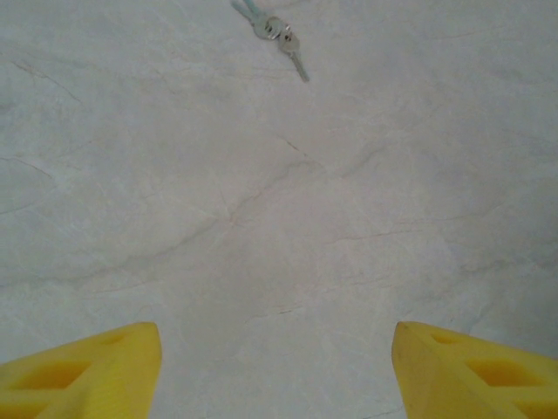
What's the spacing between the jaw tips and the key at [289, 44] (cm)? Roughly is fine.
23 cm
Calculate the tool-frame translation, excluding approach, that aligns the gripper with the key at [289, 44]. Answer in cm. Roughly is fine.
right by 1 cm, then up by 7 cm
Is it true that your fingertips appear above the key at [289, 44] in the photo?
no
